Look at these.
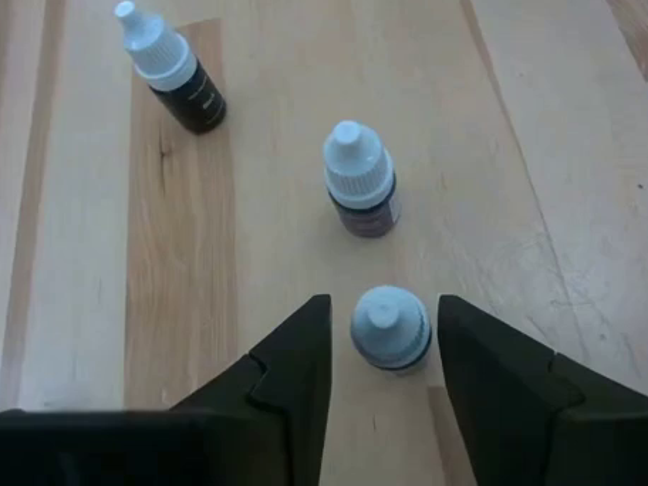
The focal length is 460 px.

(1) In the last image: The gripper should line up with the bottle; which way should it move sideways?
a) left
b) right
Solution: a) left
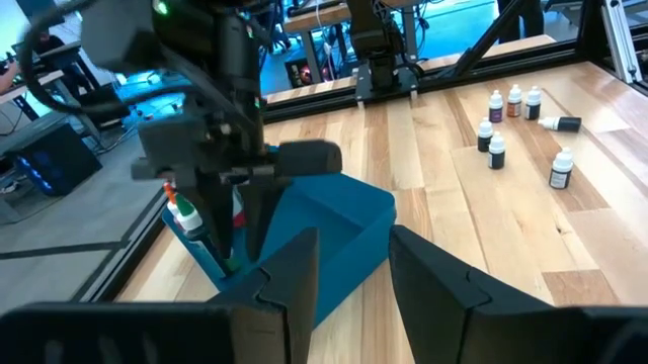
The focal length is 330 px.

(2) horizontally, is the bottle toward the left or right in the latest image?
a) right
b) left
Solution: a) right
